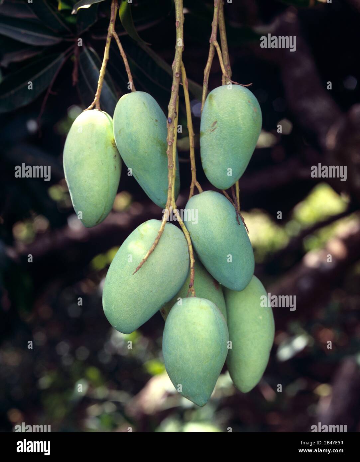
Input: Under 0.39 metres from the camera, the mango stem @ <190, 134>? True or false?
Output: false
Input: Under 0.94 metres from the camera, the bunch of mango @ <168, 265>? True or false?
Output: true
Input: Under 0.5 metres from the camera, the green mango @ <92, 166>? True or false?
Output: false
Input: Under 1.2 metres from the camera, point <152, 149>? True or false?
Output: true
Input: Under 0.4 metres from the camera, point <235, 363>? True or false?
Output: false
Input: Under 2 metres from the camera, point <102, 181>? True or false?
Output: true
